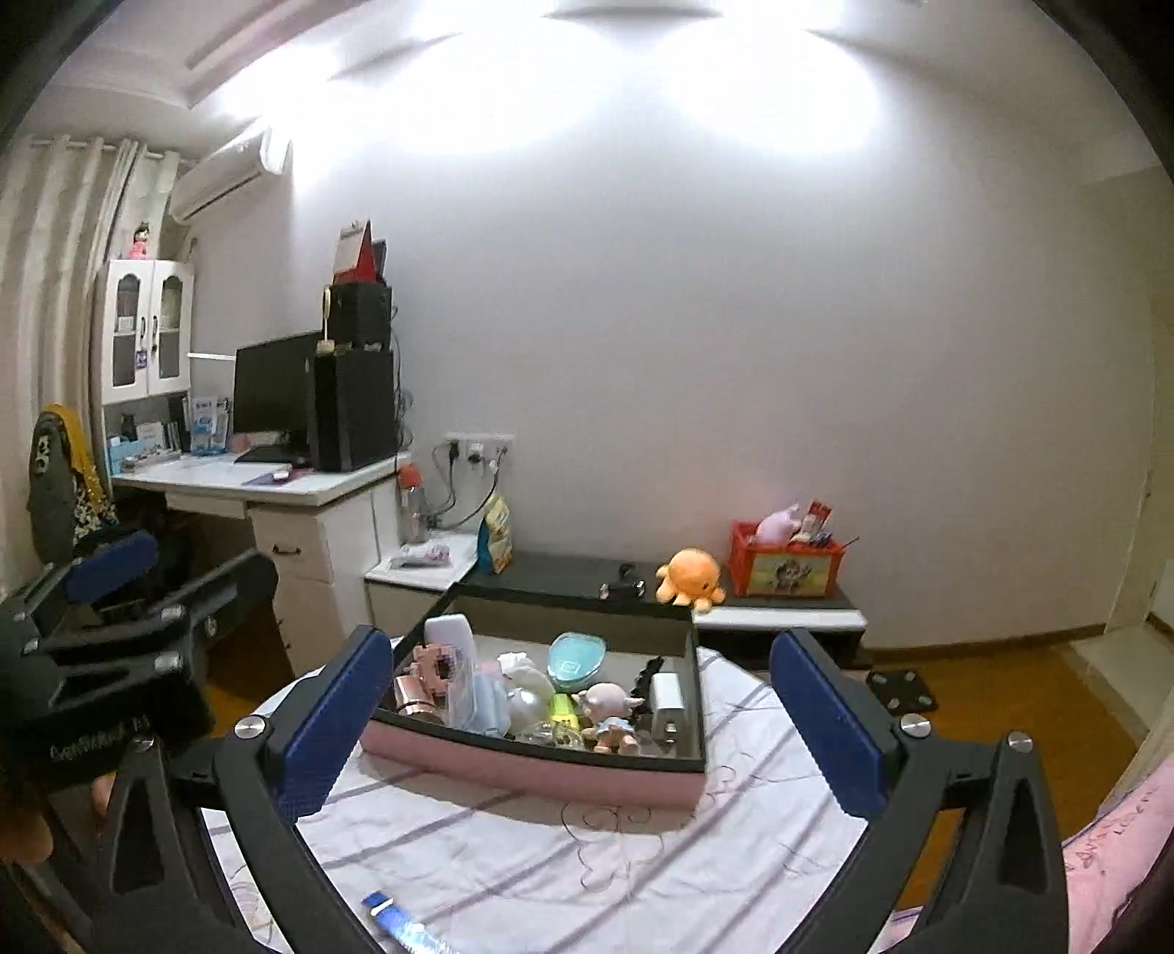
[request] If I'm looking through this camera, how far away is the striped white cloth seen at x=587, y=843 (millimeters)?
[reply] 248 millimeters.
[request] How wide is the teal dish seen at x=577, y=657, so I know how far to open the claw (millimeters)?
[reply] 51 millimeters.
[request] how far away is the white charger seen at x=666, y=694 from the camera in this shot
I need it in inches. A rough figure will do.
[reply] 14 inches.
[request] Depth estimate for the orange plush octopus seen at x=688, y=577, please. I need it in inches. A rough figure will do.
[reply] 46 inches.
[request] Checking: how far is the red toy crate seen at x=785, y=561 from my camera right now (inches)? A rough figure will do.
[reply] 47 inches.
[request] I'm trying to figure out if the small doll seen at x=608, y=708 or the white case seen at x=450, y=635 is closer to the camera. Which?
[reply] The small doll.
